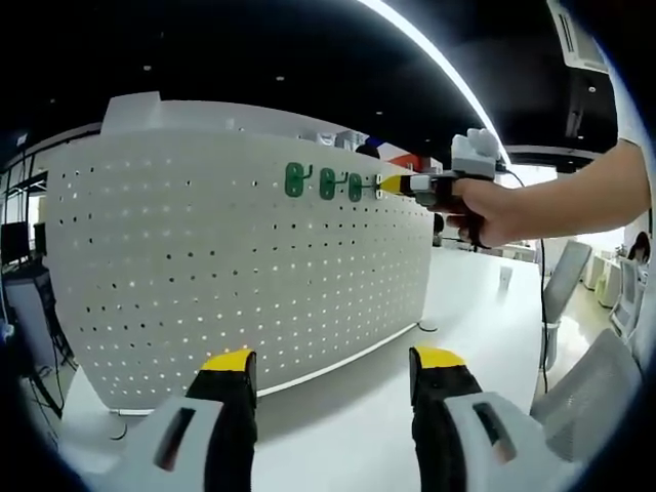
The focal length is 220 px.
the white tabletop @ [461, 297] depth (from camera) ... 685mm
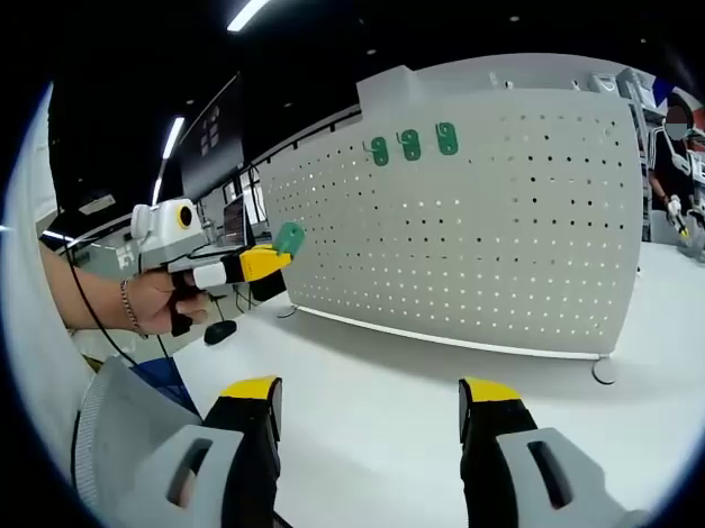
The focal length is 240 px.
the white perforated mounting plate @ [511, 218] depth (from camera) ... 243mm
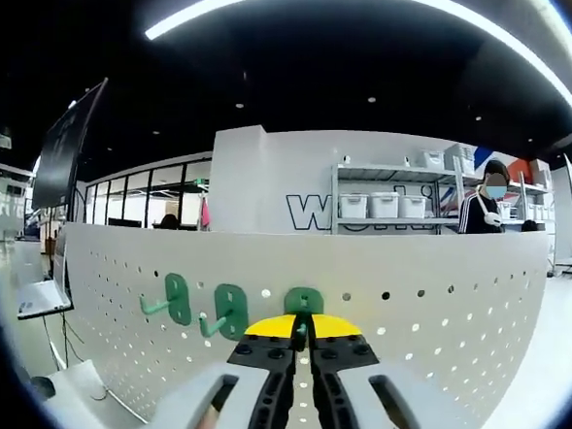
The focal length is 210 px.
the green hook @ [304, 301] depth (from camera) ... 118mm
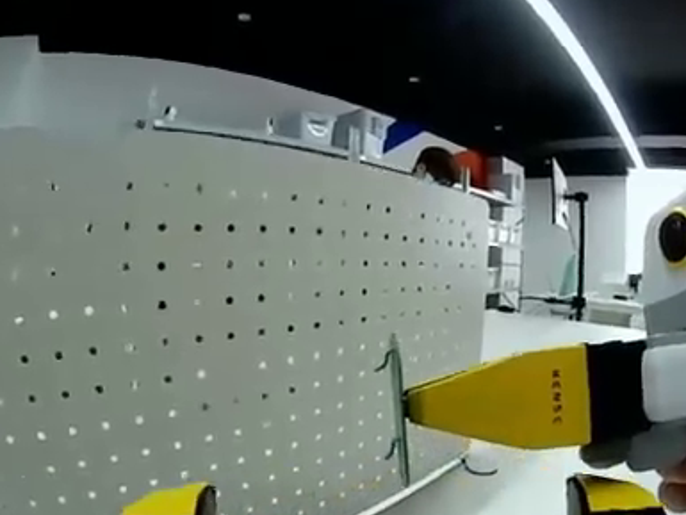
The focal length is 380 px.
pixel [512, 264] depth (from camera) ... 4312mm
